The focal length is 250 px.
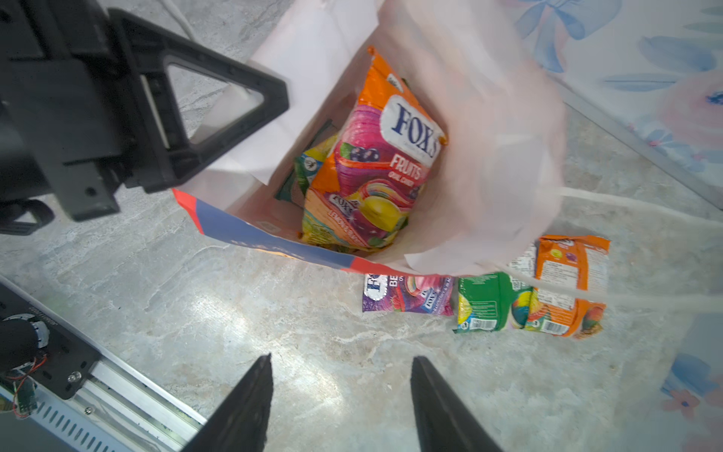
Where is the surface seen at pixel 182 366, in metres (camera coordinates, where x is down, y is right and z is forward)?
(0.197, -0.240, 0.381)

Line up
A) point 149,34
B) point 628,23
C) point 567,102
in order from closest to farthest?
point 149,34 → point 628,23 → point 567,102

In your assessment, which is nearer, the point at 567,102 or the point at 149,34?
the point at 149,34

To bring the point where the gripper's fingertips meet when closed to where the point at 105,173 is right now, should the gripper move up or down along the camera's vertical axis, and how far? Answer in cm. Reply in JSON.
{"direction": "up", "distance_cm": 6.8}

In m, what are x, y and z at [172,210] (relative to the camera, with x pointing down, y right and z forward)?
(-0.023, -0.263, 0.394)

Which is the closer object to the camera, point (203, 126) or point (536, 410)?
point (203, 126)

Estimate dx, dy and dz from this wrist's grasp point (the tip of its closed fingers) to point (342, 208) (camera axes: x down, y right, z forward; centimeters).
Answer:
(-6.4, 0.1, 12.1)

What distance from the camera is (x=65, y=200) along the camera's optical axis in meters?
0.083

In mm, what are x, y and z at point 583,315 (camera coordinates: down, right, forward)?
(121, 352, 368)

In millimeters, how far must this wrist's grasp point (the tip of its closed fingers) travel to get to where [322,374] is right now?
335

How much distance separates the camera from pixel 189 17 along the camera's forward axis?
413mm

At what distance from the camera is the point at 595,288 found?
14.75 inches

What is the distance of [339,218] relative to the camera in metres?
0.216

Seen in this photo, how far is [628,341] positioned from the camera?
1.337 ft

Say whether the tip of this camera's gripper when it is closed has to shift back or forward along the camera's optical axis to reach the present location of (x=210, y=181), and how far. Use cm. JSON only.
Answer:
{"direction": "forward", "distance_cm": 5.5}

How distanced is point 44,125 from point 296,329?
36.0 centimetres

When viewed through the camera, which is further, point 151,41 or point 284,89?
point 284,89

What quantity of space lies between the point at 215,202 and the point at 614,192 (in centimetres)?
59.6

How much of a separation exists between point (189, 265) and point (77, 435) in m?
0.279

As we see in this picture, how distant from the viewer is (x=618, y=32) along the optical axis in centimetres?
35.2

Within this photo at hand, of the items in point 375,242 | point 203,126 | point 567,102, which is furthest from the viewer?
point 567,102

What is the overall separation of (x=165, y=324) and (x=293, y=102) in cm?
38.8

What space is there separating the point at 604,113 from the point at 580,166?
3.98 inches

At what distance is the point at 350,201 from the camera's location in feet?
0.703

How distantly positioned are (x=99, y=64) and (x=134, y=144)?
29 mm

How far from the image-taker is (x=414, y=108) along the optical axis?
0.206m

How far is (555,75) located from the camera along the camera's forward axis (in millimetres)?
439
